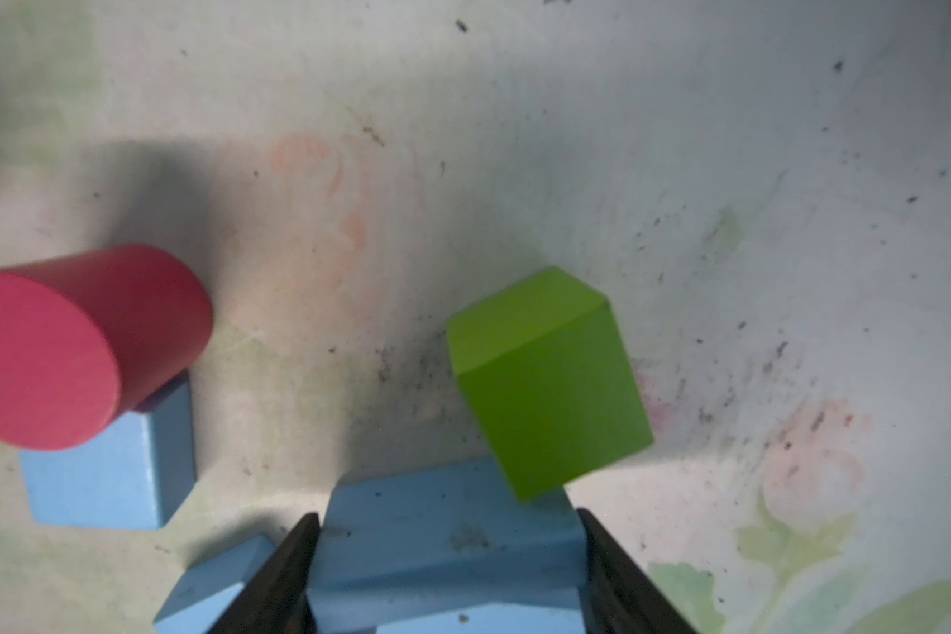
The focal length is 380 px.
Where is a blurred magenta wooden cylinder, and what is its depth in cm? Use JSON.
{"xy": [42, 347], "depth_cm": 6.0}
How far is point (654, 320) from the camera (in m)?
0.098
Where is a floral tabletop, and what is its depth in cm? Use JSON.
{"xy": [476, 137], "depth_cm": 8.4}
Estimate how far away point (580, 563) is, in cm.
7.7
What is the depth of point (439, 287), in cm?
9.2
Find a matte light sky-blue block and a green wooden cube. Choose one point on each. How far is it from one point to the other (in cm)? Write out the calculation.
Matte light sky-blue block: pixel (448, 556), depth ~ 7.6 cm
Green wooden cube: pixel (545, 381), depth ~ 6.8 cm
Difference across the image ~ 3.8 cm
Depth difference = 7.6 - 6.8 = 0.8 cm
Distance = sqrt(difference across the image**2 + depth difference**2) = sqrt(3.8**2 + 0.8**2) = 3.9 cm
